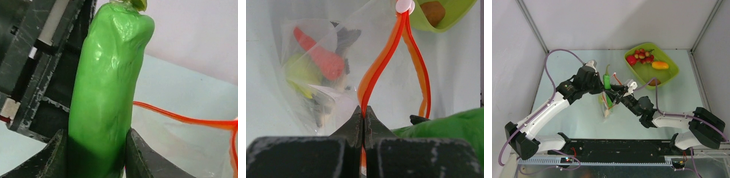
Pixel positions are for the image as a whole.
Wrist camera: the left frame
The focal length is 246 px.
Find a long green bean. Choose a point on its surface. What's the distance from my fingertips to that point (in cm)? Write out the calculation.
Where the fingertips would meet: pixel (97, 135), depth ≈ 14.9 cm
Long green bean: pixel (106, 94), depth ≈ 11.6 cm
Forward = object depth - fingertip depth = 11.6 - 14.9 = -3.3 cm
Right of the fingertips ≈ 0.4 cm
Down from the fingertips ≈ -2.3 cm
Straight-line distance = sqrt(forward^2 + right^2 + down^2) = sqrt((-3.3)^2 + 0.4^2 + (-2.3)^2) = 4.0 cm
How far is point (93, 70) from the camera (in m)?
0.115
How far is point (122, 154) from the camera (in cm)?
13.2
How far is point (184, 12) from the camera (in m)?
0.667
